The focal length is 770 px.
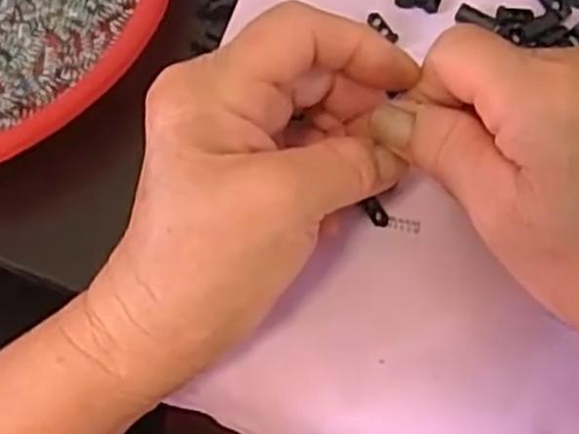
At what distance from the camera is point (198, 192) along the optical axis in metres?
0.23

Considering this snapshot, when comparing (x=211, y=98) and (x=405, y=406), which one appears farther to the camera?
(x=405, y=406)

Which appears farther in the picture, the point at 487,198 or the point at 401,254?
the point at 401,254

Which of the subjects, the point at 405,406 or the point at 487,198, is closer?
the point at 487,198

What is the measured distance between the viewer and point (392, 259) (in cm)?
30.0

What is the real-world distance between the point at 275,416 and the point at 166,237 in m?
0.09

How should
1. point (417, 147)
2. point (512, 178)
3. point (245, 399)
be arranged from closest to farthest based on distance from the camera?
point (512, 178) < point (417, 147) < point (245, 399)

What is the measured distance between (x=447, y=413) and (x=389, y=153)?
95mm

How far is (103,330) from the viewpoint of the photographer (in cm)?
24.1

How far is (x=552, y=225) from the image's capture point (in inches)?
8.38

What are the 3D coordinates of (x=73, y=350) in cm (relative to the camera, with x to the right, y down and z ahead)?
(-6.5, 4.0, 24.1)

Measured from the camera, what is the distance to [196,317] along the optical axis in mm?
233

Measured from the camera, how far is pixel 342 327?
11.30 inches

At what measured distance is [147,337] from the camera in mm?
236

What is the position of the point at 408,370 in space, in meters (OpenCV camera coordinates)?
(0.044, 0.056, 0.282)

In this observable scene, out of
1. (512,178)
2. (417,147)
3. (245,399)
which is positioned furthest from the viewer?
(245,399)

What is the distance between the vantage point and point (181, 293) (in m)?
0.23

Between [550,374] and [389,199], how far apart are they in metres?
0.09

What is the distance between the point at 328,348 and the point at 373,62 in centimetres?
10.5

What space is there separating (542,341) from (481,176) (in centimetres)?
8.6

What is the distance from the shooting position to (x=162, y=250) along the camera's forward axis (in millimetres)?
232

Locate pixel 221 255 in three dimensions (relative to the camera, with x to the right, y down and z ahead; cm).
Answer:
(-1.9, 1.1, 22.5)
